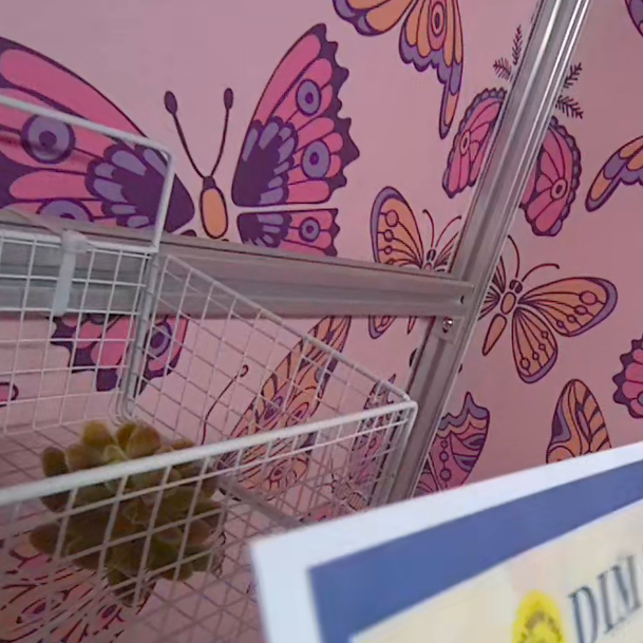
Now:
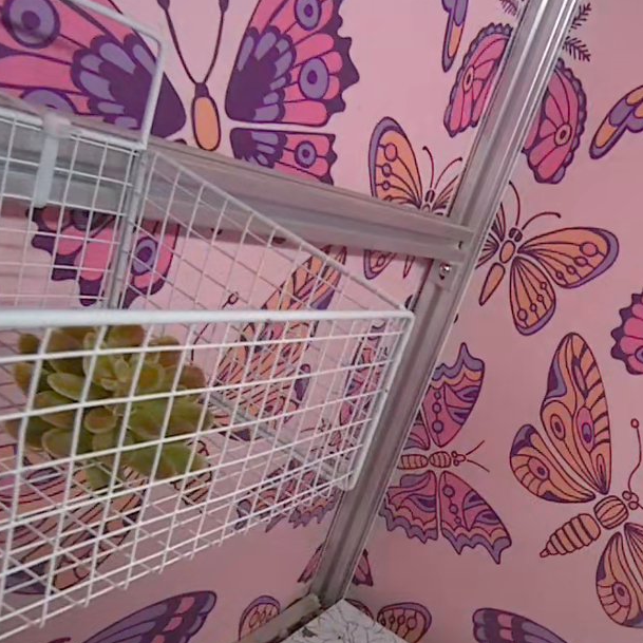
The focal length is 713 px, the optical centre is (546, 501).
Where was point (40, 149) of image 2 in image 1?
[59, 263]
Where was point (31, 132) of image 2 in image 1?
[50, 249]
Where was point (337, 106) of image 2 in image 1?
[338, 182]
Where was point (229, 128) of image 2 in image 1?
[236, 214]
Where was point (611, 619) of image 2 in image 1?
out of view
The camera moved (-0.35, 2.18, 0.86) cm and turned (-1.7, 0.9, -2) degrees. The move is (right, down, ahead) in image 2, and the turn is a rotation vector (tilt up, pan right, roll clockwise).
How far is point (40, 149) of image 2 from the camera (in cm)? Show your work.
Match in image 1: (59, 263)
Lens distortion: small, but non-square pixels can throw off triangulation
Estimated depth ≈ 27.6 cm
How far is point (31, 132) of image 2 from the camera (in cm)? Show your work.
Match in image 1: (50, 249)
Lens distortion: small, but non-square pixels can throw off triangulation
Estimated depth ≈ 27.0 cm
